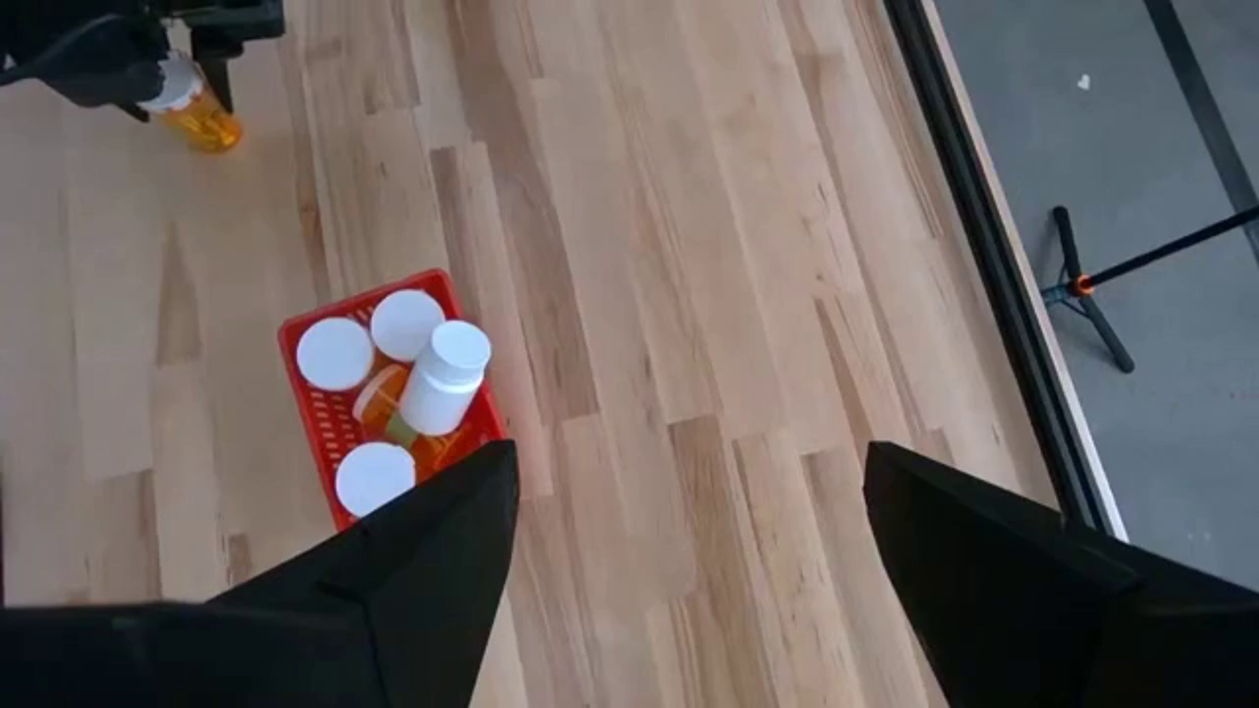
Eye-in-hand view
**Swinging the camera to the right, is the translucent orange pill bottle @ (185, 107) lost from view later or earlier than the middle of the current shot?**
earlier

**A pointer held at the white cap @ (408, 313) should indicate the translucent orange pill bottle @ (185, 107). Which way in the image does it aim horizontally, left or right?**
left

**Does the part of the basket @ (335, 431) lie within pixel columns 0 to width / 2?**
yes

